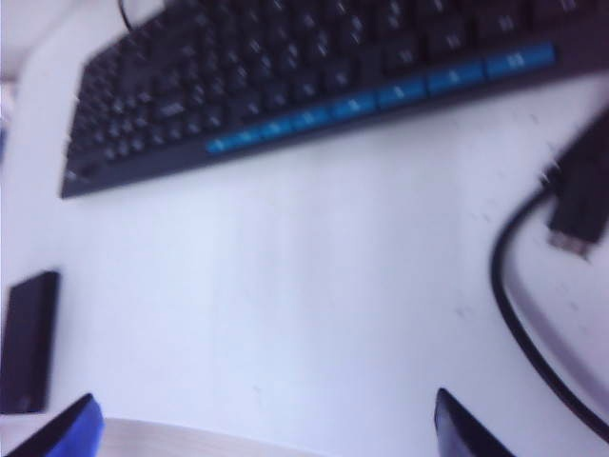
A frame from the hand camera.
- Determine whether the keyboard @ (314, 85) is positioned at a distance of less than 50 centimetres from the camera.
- yes
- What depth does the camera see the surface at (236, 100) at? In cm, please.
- 24.4 centimetres
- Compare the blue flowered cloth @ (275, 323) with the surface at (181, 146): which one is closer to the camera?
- I can't see the blue flowered cloth here.
